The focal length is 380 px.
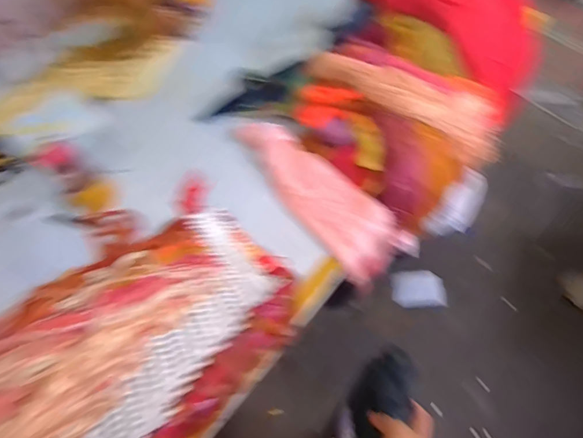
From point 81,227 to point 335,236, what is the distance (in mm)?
551

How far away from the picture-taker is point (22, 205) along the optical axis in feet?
2.923

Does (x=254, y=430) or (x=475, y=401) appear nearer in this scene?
(x=475, y=401)

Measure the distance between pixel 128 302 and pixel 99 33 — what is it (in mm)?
886

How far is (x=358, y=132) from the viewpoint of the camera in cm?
82.7

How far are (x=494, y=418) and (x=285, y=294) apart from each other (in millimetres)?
905

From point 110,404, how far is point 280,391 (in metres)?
0.863

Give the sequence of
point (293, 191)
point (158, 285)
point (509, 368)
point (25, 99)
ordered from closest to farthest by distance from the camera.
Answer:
point (158, 285)
point (293, 191)
point (25, 99)
point (509, 368)

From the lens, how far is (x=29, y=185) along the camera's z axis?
898 millimetres

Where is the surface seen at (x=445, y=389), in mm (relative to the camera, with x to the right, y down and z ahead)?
(512, 561, 1255)

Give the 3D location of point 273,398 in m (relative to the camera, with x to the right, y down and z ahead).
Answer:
(-0.056, 0.631, 1.398)

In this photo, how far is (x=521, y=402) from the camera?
3.688ft

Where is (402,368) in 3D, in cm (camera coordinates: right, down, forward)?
(17.1, 22.6, 58.1)

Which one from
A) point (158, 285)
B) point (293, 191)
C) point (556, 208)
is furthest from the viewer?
point (556, 208)

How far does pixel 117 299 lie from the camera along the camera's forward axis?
72.1 cm

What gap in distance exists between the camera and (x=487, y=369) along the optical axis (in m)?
1.208

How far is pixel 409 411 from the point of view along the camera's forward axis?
0.554m

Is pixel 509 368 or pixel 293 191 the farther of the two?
pixel 509 368

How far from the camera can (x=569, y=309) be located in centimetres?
115.6

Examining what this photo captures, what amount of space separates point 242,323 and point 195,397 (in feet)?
0.421

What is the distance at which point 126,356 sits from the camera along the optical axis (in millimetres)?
673

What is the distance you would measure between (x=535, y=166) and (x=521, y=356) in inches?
37.20
